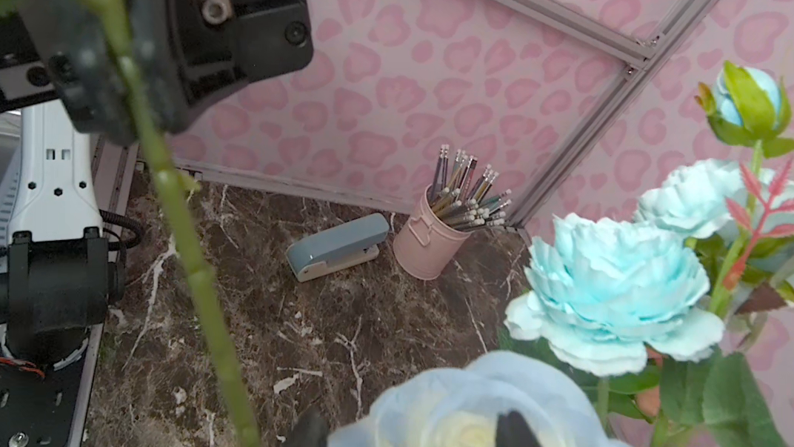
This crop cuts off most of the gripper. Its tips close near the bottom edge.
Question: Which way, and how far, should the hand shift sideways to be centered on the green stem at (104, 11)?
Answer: 0.044 m to the left

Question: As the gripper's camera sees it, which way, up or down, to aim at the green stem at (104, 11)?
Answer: Up

